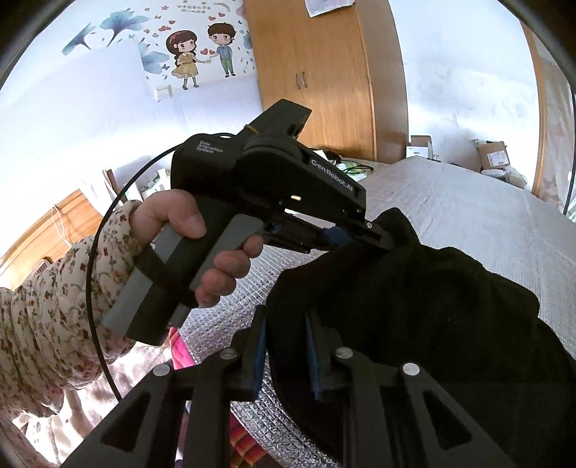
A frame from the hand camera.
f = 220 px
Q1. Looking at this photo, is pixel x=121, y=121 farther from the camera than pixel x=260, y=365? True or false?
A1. True.

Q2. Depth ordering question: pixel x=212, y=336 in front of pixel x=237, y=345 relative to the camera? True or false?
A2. False.

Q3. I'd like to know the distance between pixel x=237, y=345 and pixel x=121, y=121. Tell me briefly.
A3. ~1.345 m

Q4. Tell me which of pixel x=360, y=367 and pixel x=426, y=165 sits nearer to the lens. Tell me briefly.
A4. Pixel x=360, y=367 is in front.

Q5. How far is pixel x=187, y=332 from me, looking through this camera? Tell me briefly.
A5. The camera is 0.179 m from pixel x=187, y=332.

